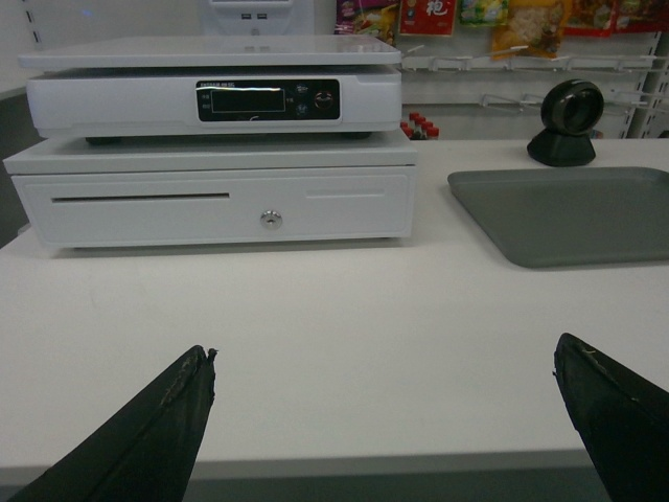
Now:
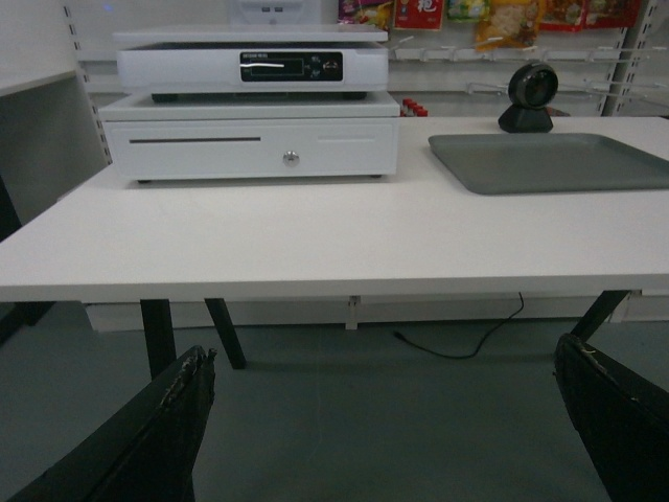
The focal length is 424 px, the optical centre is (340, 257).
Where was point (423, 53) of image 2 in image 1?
[432, 62]
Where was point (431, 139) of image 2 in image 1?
[451, 178]
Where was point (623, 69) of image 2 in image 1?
[655, 78]
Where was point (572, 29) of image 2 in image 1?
[600, 34]
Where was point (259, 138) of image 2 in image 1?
[227, 194]
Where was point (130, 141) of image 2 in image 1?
[52, 200]
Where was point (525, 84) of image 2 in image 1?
[563, 105]
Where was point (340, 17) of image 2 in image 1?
[338, 22]
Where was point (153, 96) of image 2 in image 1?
[82, 140]
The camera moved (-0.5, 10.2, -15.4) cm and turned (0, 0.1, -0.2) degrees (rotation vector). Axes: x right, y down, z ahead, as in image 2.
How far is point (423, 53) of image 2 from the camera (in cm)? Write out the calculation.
In image 1: (432, 62)
Lens distortion: small
With the camera's turn undone = (432, 62) rotated by (0, -0.1, 0.2) degrees = (432, 62)
Parallax in x = 432 - 423 = 9 px, too small to triangulate
Depth by eye ≈ 140.6 cm
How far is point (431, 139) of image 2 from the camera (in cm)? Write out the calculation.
In image 1: (451, 178)
Lens distortion: small
With the camera's turn undone = (451, 178) rotated by (0, -0.1, 0.2) degrees = (450, 178)
Parallax in y = 178 - 139 = 39 px
Pixels from centre = 178 - 257 = -79 px
Depth = (focal length × move down - pixels from centre × move ahead) / parallax = (424 × 10.2 - (-79) × (-15.4)) / 39 = (4324.8 - 1216.6) / 39 = 3108.2 / 39 = 79.7 cm
